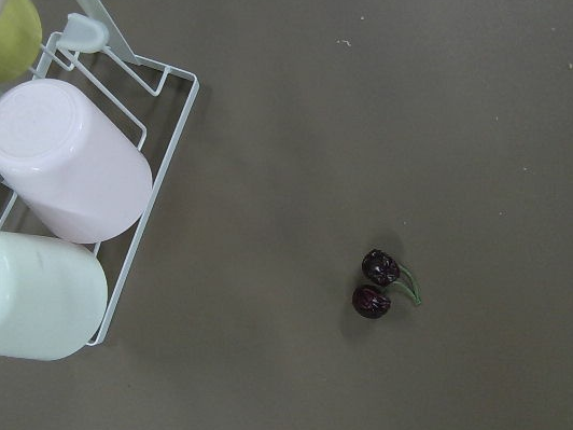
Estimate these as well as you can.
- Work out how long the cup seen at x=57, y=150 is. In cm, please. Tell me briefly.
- Maybe 9.9 centimeters.
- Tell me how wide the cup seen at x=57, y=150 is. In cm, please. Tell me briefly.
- Roughly 6.2 centimeters.
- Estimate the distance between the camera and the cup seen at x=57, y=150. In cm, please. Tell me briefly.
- Close to 24.3 centimeters.
